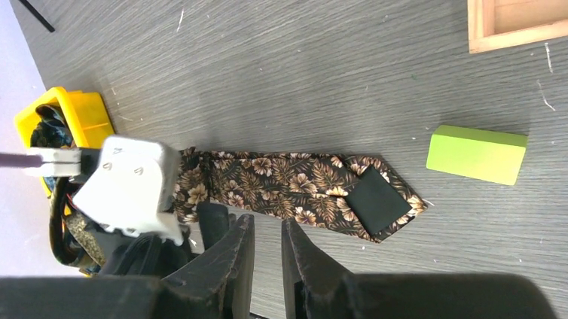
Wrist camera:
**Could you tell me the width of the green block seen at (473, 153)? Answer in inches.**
About 1.2 inches, judging by the image.

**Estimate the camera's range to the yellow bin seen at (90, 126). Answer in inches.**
I'd say 18.2 inches.

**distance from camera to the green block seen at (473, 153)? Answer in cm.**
I'd estimate 19.5 centimetres.

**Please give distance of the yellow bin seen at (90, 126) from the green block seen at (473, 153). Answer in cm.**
Straight line: 47.1 centimetres.

